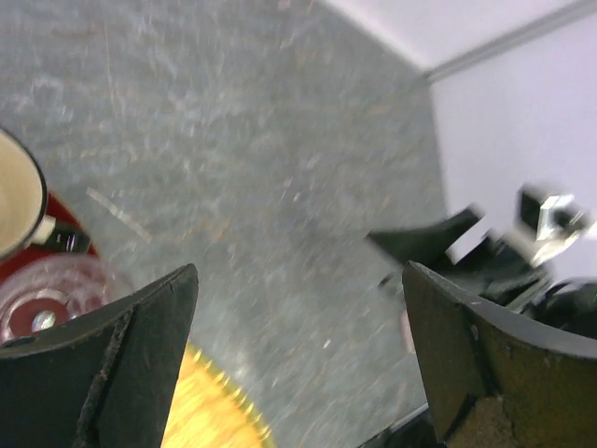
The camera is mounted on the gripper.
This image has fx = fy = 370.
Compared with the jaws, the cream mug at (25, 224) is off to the left.
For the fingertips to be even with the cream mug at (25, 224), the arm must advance 2.1 in.
